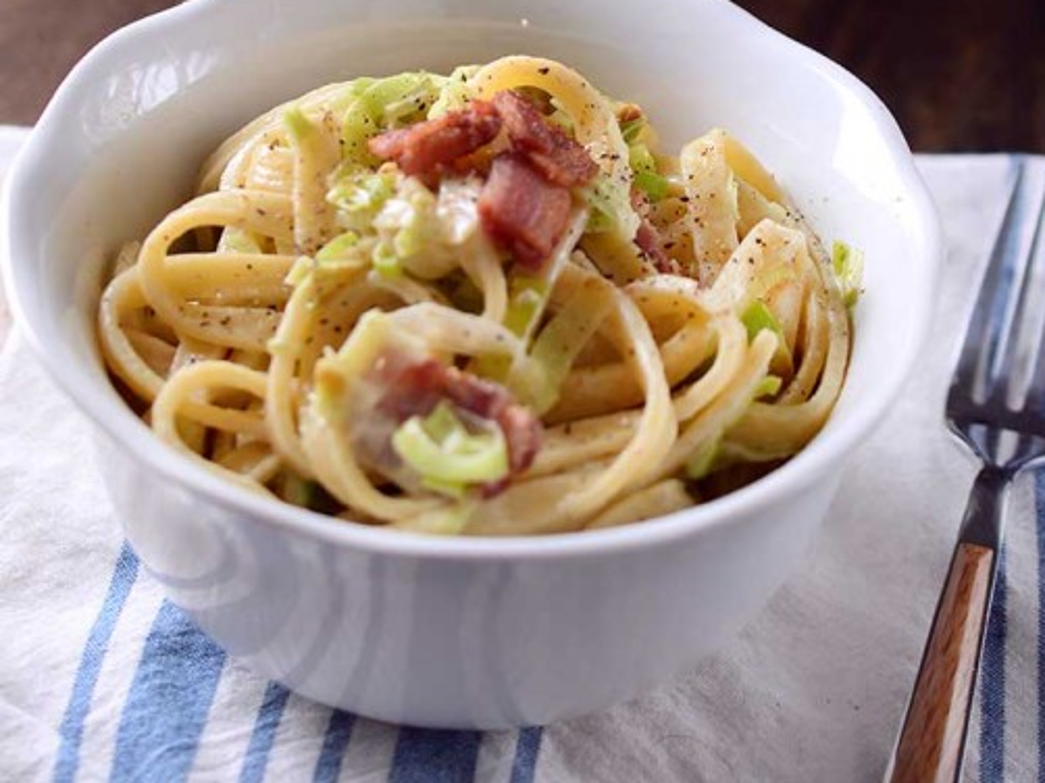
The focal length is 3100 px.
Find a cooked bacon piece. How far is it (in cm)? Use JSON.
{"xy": [461, 394], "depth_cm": 46.8}
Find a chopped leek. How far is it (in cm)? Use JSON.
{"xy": [450, 450], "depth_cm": 45.9}
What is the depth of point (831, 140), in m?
0.531
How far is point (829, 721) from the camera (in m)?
0.507
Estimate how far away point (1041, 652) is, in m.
0.527
